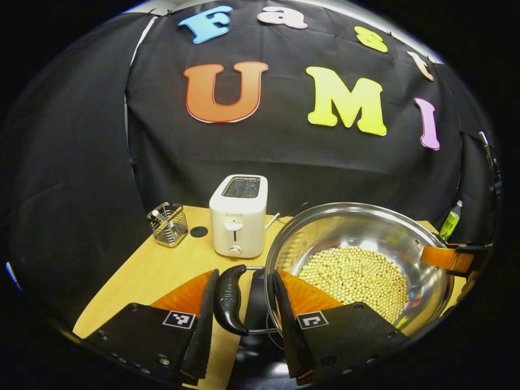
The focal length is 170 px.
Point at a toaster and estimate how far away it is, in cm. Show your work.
Position in the image: (238, 215)
Opposite edges: (210, 214), (265, 217)
Size in pixels = sqrt((265 - 210)**2 + (217 - 214)**2) = 55 px
Real size ~ 10.8 cm
Depth = focal length * real size / size in pixels = 170 * 10.8 / 55 = 33.4 cm
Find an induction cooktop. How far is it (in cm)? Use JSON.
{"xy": [258, 303], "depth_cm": 23.0}
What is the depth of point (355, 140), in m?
0.528
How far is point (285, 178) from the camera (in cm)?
60.3
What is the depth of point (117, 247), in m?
0.519
